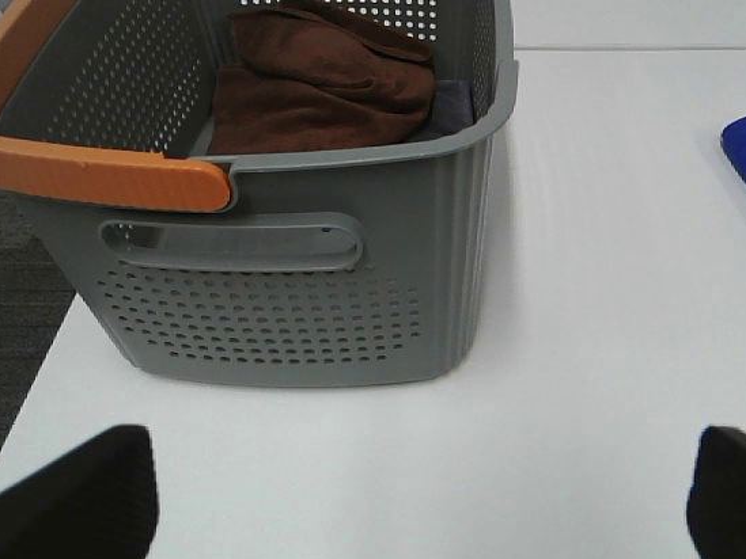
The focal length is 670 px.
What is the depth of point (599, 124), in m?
0.646
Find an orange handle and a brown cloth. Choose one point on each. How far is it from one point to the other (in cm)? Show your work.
Orange handle: pixel (103, 174), depth ≈ 30.8 cm
Brown cloth: pixel (328, 82), depth ≈ 61.9 cm
Offset in the image plane ≈ 15.2 cm
Depth offset = 61.9 − 30.8 = 31.1 cm
Total distance = √(offset in the image plane² + depth offset²) = √(15.2² + 31.1²) = 34.6 cm
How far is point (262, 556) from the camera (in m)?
0.391
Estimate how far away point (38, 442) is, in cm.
44.6
